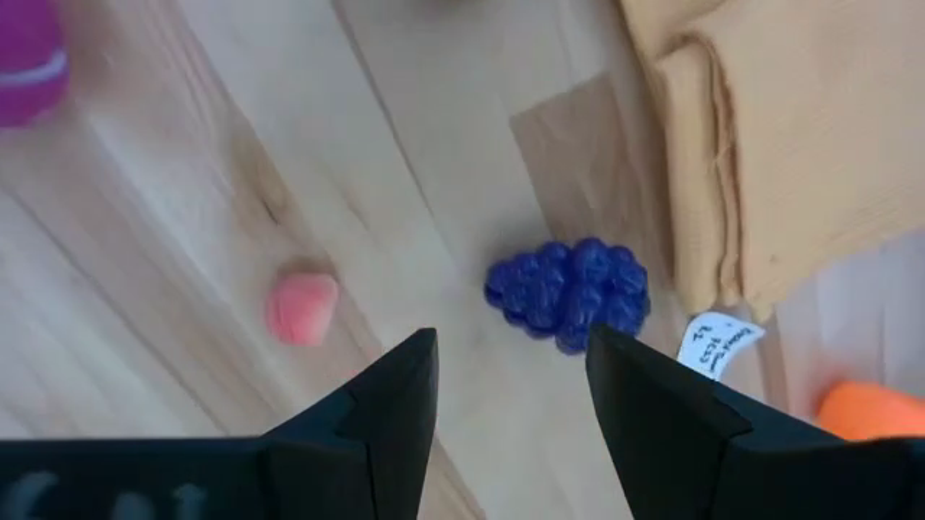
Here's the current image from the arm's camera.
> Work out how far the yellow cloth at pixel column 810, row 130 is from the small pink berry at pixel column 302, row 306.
approx. 8.5 inches
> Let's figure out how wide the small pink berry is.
approx. 1.0 inches
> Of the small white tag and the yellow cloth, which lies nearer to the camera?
the yellow cloth
